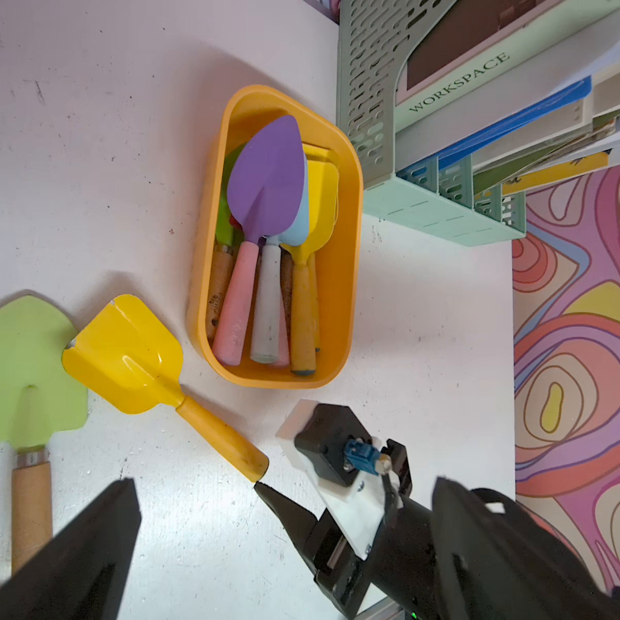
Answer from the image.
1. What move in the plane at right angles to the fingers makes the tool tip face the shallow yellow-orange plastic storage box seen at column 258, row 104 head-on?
Left: 2.2 centimeters, up: 9.8 centimeters
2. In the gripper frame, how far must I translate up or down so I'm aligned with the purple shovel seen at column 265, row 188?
Up: 3.3 centimeters
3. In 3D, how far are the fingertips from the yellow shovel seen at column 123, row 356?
Roughly 22.8 centimeters
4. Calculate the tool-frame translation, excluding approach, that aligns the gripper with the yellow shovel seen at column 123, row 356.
Left: 12.9 centimeters, down: 7.5 centimeters
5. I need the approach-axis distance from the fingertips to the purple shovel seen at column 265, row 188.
Roughly 27.1 centimeters
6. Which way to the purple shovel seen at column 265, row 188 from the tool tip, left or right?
Left
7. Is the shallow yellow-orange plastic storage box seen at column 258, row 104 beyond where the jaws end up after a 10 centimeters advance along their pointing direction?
Yep
